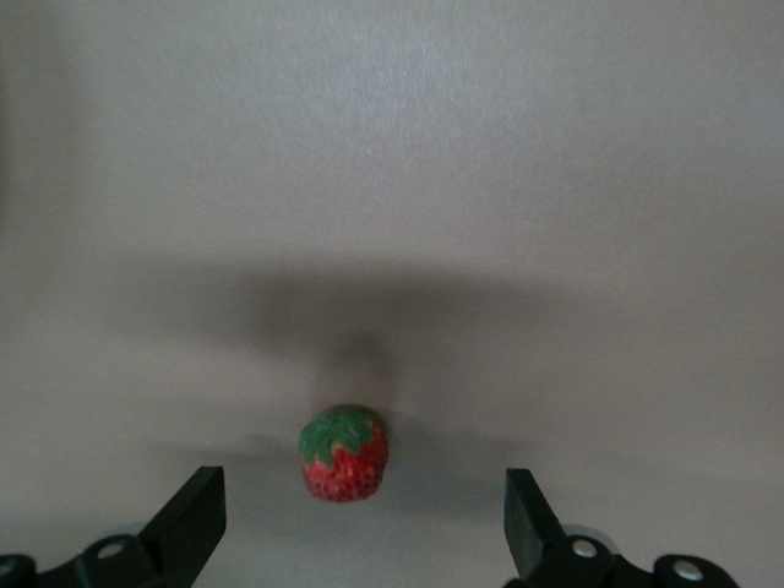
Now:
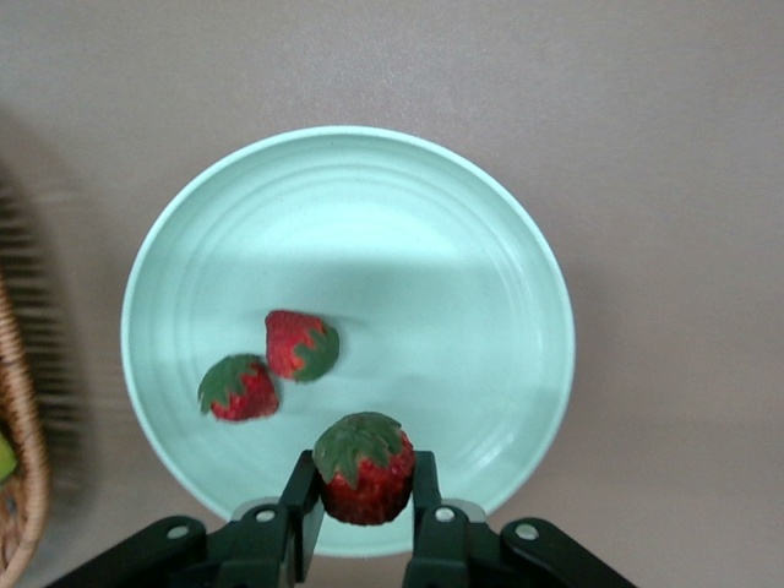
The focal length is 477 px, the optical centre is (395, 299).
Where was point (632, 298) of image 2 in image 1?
[101, 53]
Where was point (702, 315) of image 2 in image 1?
[210, 97]
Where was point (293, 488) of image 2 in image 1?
on the gripper
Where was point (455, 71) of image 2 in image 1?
out of view
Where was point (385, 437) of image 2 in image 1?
moved
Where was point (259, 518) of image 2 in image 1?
on the gripper
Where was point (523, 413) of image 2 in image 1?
out of view
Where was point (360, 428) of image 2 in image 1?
moved
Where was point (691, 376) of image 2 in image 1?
[202, 195]
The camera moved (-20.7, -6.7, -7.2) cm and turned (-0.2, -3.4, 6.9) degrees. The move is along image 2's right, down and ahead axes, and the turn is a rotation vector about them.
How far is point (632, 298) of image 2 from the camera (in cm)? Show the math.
Same point in image 1: (101, 53)
Lens distortion: small
Corrected for the turn = (101, 53) rotated by (0.2, 3.4, -6.9) degrees = (112, 94)
Parallax in x = 112 - 632 = -520 px
Pixels from centre = 112 - 395 = -283 px
Depth = (focal length × move right - pixels from centre × move ahead) / parallax = (477 × (-20.7) - (-283) × (-7.2)) / (-520) = (-9873.9 - 2037.6) / (-520) = -11911.5 / (-520) = 22.9 cm
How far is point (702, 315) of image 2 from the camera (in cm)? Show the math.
Same point in image 1: (210, 97)
Lens distortion: small
Corrected for the turn = (210, 97) rotated by (0.2, 3.4, -6.9) degrees = (219, 121)
Parallax in x = 219 - 702 = -483 px
Pixels from centre = 219 - 395 = -176 px
Depth = (focal length × move right - pixels from centre × move ahead) / parallax = (477 × (-20.7) - (-176) × (-7.2)) / (-483) = (-9873.9 - 1267.2) / (-483) = -11141.1 / (-483) = 23.1 cm
